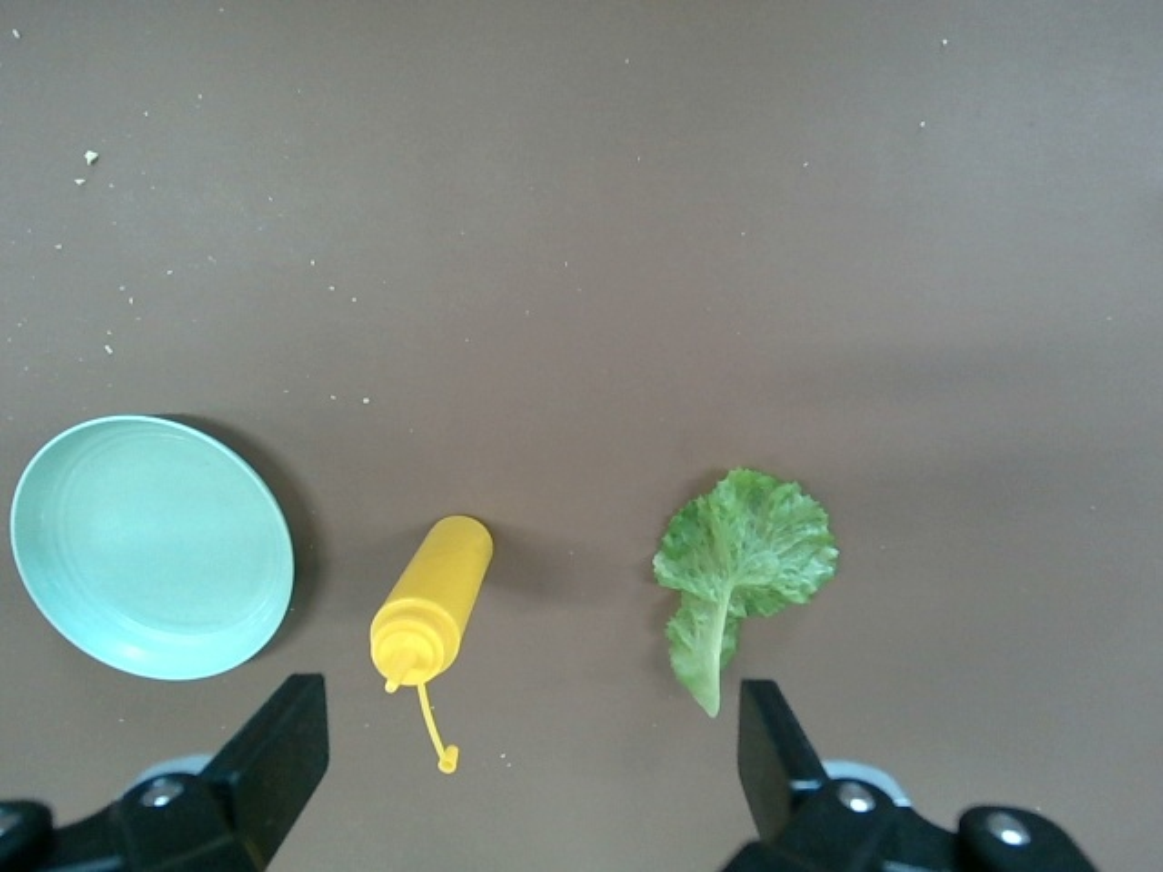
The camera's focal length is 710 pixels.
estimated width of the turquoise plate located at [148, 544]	19.7 cm
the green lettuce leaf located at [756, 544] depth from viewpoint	47.9 cm
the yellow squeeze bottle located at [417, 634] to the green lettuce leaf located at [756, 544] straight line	23.9 cm
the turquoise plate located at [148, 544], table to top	2.2 cm
